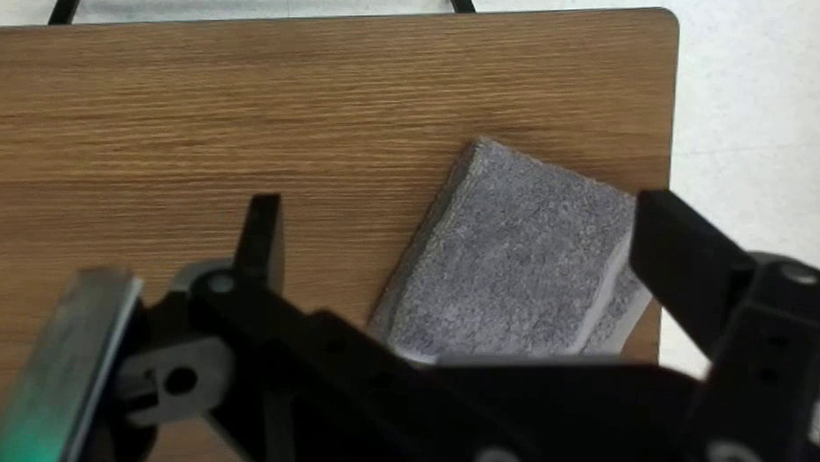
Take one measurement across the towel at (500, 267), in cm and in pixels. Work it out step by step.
True span ~ 18.5 cm
Endpoints: (416, 234), (636, 322)
Apparent span = sqrt((636 - 416)**2 + (322 - 234)**2) = 237 px
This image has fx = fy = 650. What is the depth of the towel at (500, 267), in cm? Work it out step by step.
Distance from the camera = focal length * true span / apparent span = 650 * 18.5 / 237 = 50.7 cm
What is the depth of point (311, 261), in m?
0.500
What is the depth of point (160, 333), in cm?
11.0
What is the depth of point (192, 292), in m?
0.111
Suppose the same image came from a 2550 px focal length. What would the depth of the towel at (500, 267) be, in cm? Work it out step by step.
Distance from the camera = focal length * true span / apparent span = 2550 * 18.5 / 237 = 199.1 cm
